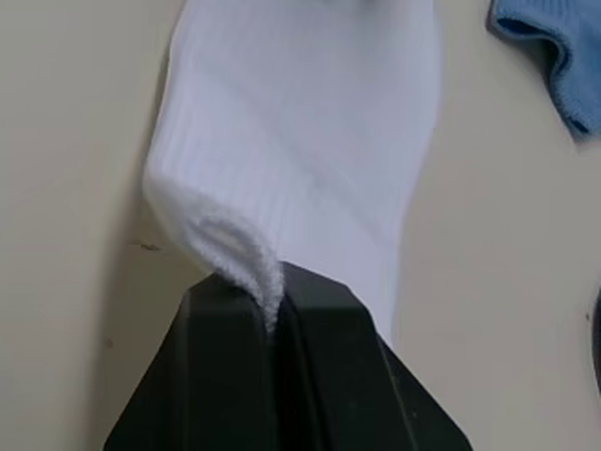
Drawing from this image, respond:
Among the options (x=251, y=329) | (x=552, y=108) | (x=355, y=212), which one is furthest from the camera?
(x=552, y=108)

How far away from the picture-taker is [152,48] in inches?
5.95

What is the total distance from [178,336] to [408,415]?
23 mm

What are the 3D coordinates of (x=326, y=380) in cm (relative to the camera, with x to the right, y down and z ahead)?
(0.2, 1.4, 6.8)

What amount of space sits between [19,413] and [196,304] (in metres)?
0.06

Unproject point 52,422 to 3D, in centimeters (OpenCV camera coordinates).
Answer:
(-4.1, 3.3, 11.6)

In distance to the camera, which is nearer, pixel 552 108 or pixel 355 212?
pixel 355 212

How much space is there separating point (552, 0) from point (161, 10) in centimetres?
17.1

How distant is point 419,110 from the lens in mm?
197

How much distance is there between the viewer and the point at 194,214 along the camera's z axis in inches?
4.22

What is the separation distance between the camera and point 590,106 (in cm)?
26.7

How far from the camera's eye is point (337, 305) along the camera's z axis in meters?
0.08

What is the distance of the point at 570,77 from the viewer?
26.4 cm

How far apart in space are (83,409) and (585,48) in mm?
232

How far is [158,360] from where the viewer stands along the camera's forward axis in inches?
2.83

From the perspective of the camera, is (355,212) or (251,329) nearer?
(251,329)

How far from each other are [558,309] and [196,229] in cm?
15.6

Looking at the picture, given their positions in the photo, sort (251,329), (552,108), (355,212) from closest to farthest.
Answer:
(251,329) < (355,212) < (552,108)

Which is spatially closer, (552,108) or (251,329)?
(251,329)

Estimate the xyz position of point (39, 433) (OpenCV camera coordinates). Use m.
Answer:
(-0.043, 0.035, 0.114)

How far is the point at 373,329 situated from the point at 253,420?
18 mm

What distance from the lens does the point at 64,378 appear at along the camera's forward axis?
0.392ft

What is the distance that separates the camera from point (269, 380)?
0.07m
